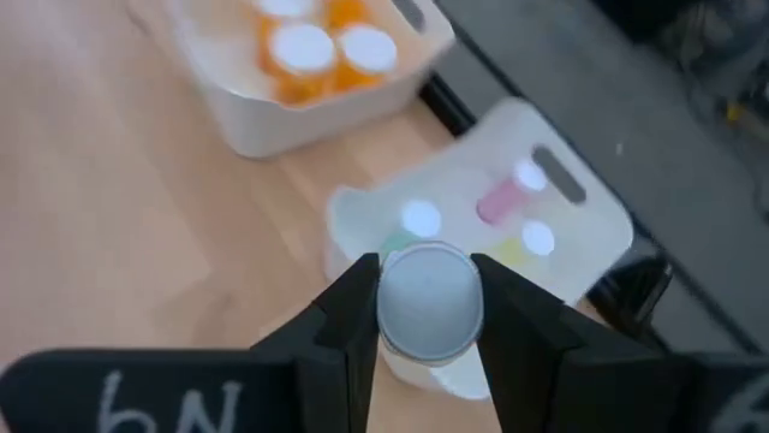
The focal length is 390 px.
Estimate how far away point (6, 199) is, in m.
0.25
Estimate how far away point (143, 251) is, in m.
0.26
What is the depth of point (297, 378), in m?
0.04
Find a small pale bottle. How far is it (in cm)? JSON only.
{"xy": [429, 302], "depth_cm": 9.4}
